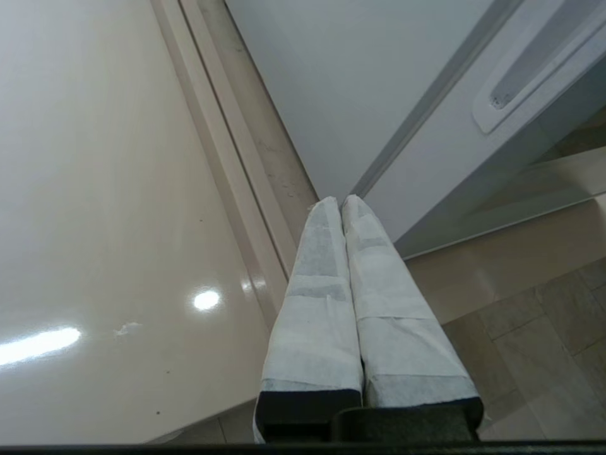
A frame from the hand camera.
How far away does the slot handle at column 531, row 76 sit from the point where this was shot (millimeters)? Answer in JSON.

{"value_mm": 176}

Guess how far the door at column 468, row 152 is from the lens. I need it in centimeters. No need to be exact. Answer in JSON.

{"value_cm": 21}

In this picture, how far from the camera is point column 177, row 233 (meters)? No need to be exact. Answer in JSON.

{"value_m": 0.32}

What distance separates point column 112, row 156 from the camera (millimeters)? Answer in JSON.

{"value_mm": 336}

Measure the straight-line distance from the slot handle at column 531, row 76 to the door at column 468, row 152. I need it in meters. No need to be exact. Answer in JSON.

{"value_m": 0.04}

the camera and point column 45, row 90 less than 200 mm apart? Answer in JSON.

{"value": false}

